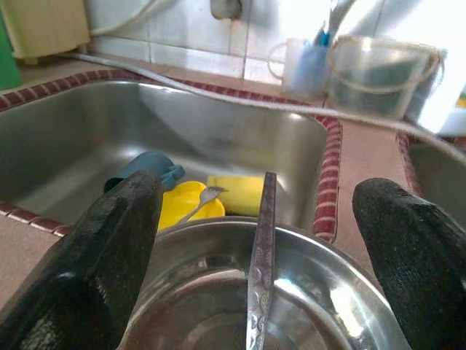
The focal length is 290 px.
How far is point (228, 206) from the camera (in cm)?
44.1
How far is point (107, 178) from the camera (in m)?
0.50
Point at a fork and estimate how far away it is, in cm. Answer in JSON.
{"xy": [210, 193], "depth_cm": 39.1}
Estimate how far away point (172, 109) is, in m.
0.49
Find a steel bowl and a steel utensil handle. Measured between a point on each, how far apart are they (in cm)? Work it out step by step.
Steel bowl: at (328, 305), depth ~ 15.2 cm
Steel utensil handle: at (262, 254), depth ~ 15.2 cm
Difference in the image plane ~ 4.4 cm
Depth difference = 15.2 - 15.2 = 0.0 cm
Straight-line distance = sqrt(difference in the image plane**2 + depth difference**2) = sqrt(4.4**2 + 0.0**2) = 4.4 cm
